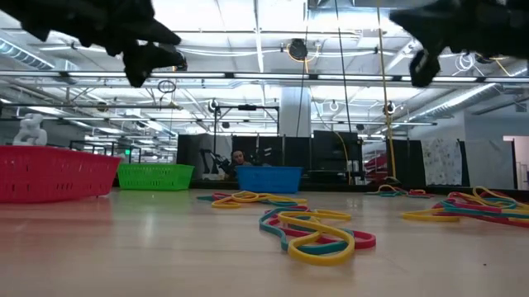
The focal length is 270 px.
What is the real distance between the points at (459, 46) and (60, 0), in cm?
53.8
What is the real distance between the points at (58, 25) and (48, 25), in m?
0.02
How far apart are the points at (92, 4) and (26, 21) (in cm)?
13.7
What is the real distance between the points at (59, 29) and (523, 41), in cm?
62.1
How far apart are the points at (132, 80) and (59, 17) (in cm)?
11.5
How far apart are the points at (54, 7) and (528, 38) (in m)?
0.62
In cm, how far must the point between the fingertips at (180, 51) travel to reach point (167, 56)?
3.1
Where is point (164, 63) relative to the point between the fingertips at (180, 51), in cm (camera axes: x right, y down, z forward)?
-2.7, 1.3, 1.2
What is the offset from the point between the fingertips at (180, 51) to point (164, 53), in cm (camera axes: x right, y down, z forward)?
-3.0, -0.5, 2.2
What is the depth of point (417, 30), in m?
0.36
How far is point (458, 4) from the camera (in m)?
0.33
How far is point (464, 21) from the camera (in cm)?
34.0
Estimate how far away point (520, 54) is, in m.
0.36
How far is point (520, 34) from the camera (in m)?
0.34
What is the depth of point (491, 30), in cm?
34.2
